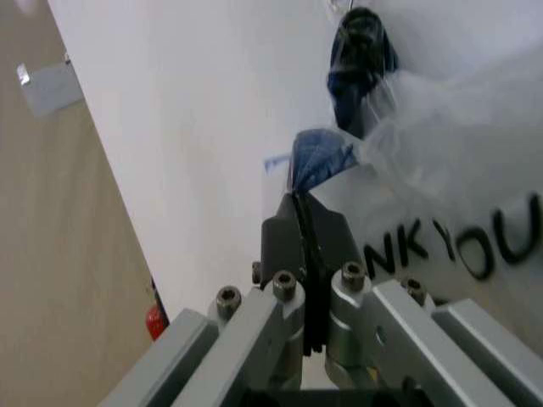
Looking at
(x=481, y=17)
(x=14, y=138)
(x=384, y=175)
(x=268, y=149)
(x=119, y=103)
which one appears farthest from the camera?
(x=14, y=138)

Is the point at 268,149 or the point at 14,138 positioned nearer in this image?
the point at 268,149

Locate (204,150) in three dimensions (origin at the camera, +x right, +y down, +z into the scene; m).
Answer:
(-0.095, -0.061, 0.405)

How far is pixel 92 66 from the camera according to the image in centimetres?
65.8

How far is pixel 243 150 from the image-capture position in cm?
33.9

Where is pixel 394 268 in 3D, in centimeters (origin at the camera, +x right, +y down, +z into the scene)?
(10.2, 3.8, 22.1)

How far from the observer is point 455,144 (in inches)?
6.83

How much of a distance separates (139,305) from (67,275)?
0.469 metres

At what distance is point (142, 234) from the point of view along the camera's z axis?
75.0 cm

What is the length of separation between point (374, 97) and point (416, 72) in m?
0.035

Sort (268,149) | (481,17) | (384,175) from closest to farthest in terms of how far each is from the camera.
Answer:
(481,17) < (384,175) < (268,149)

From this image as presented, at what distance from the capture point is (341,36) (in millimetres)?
188

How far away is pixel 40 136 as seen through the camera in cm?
171.3

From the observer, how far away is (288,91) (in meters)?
0.267

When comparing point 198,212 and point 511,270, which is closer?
point 511,270

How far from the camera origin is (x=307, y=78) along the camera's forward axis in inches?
9.77

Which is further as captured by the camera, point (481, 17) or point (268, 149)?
point (268, 149)

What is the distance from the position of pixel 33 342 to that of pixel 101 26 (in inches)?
72.22

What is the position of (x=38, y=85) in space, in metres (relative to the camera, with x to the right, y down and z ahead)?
(-1.442, -0.569, 1.704)

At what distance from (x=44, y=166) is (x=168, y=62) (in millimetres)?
1835

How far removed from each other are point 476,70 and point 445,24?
1.12 inches

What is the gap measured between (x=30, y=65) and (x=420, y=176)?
2.274m

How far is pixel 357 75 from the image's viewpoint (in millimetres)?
175
